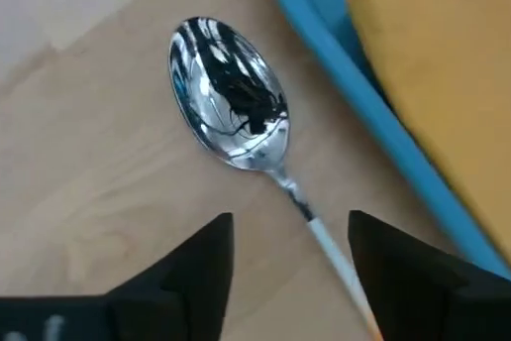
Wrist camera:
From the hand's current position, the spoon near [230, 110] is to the left.
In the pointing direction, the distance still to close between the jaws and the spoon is 1.7 inches.
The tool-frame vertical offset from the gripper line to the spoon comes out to 1.2 inches up.
